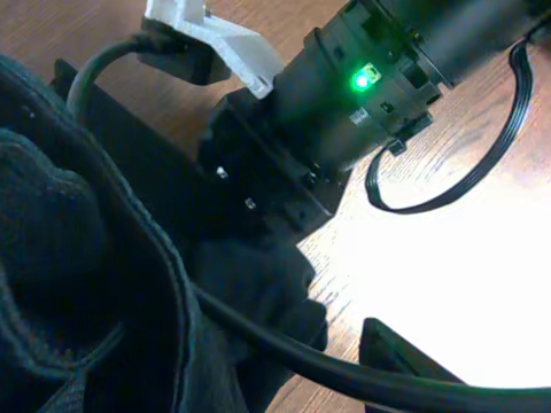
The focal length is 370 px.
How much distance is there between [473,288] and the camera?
30.2 cm

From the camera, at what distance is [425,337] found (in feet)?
0.930

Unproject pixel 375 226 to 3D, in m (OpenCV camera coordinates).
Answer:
(0.075, 0.015, 0.286)

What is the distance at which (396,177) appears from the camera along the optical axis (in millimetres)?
298

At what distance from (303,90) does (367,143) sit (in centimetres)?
3.7

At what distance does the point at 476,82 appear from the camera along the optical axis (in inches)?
13.27

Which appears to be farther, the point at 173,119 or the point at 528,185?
the point at 528,185

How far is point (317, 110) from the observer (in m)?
0.164

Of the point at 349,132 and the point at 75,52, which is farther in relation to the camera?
the point at 75,52

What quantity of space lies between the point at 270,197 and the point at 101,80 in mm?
152

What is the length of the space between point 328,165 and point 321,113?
0.027 metres

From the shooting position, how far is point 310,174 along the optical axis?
0.180m

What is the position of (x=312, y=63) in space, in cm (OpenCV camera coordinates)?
(1.6, -6.1, 16.0)

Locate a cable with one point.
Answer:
[340,367]

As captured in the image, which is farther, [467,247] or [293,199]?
[467,247]

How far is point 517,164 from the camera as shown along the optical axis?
335mm

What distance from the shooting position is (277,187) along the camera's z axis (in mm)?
180

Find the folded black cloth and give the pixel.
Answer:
(18, 230)

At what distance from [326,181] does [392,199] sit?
12.6 centimetres
